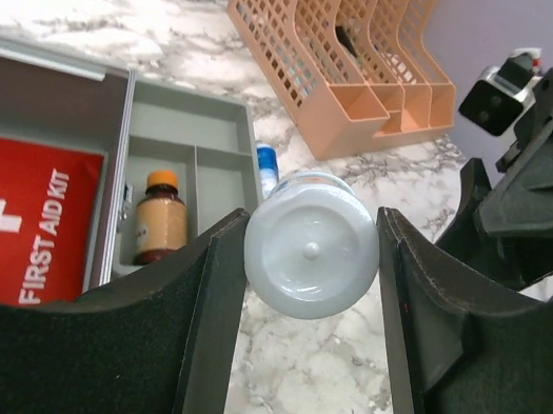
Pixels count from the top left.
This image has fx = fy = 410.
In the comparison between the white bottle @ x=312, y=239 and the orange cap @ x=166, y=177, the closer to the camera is the white bottle.
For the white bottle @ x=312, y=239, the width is 0.044 meters.
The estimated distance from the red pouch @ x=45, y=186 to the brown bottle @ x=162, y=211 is 0.092 meters.
